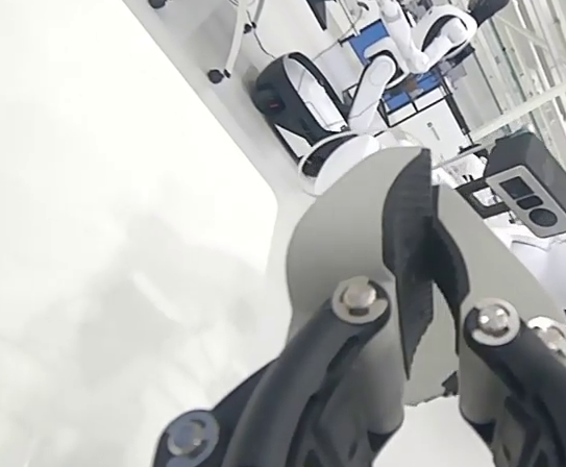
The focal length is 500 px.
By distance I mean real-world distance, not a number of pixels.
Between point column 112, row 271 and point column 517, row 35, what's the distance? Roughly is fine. roughly 631 centimetres
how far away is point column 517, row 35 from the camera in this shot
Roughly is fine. roughly 546 centimetres
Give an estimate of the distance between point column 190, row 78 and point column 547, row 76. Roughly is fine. roughly 495 centimetres
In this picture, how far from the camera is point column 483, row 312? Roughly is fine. roughly 8 centimetres
